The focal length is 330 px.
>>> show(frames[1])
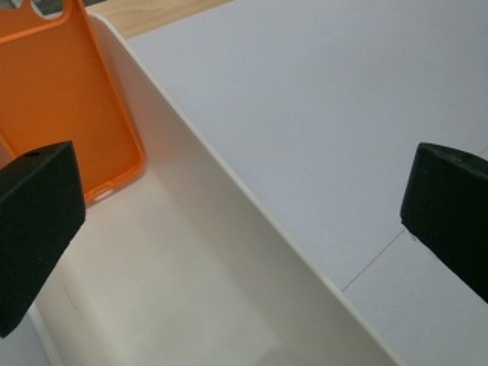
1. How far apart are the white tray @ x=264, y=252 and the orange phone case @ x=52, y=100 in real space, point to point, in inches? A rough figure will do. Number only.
6
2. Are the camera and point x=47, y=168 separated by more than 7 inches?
No
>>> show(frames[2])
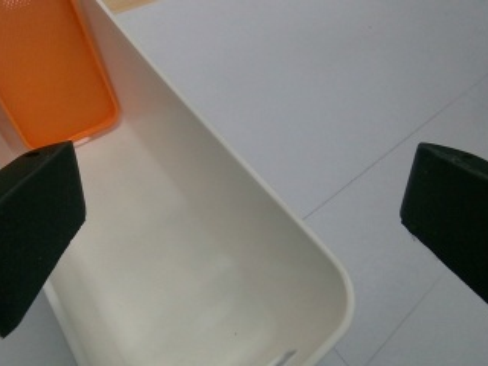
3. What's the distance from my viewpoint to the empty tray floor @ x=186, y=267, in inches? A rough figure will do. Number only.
9
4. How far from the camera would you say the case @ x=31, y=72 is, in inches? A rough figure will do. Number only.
9
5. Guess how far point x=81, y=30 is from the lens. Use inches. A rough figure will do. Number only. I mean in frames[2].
9
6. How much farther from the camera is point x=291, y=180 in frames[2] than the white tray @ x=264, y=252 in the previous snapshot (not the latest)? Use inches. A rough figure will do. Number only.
4
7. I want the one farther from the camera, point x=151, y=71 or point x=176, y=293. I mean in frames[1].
point x=151, y=71
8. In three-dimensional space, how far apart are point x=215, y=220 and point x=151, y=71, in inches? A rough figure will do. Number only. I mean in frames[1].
7
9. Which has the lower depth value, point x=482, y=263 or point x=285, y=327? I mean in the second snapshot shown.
point x=482, y=263
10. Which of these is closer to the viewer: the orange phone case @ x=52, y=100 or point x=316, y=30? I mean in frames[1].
orange phone case @ x=52, y=100
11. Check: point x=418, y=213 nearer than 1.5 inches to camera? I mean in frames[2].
No
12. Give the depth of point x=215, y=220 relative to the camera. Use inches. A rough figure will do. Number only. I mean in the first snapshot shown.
7
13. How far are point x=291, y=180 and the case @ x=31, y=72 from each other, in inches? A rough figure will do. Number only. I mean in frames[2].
8
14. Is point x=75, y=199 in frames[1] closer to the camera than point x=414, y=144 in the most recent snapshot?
Yes
